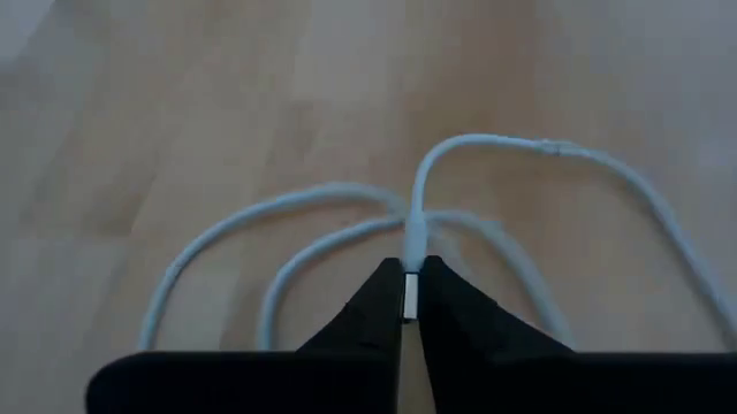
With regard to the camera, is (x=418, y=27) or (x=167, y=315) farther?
(x=418, y=27)

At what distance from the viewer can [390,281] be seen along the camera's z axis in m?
0.085

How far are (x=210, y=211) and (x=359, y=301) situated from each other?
0.084 meters

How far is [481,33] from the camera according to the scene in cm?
17.7

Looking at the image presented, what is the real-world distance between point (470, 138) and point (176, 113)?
122mm

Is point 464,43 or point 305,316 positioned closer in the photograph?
point 305,316

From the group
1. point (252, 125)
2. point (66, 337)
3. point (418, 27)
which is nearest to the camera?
point (66, 337)

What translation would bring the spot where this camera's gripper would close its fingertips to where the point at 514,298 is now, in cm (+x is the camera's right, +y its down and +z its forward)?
(3.6, 1.2, 1.5)

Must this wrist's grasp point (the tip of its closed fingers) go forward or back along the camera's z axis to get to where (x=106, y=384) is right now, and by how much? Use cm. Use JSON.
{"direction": "back", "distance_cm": 7.5}

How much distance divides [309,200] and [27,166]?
0.112 metres

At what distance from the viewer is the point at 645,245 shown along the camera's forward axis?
0.128 metres

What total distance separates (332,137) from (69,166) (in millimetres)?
103

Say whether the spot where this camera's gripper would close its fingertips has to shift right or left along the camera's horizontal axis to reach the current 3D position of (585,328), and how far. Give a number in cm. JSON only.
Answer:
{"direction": "right", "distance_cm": 5.6}

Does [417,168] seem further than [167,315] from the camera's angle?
Yes

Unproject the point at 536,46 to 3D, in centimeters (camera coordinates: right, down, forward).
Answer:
(7.6, -7.6, 17.4)

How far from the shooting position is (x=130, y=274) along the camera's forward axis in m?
0.124

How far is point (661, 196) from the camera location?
0.136m

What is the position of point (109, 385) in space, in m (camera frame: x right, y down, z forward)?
(-0.025, 0.017, 0.035)

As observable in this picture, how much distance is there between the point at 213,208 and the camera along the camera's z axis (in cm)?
13.5

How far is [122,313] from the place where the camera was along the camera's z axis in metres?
0.118

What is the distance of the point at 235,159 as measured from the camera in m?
0.145

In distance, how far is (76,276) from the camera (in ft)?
0.405

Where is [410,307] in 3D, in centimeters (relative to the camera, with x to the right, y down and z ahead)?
(1.0, 2.6, 9.7)

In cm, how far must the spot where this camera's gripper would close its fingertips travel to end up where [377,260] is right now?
2.3

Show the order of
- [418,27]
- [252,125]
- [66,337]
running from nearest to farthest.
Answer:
[66,337]
[252,125]
[418,27]

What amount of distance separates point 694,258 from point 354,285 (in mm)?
115

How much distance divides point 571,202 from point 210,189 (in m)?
0.134
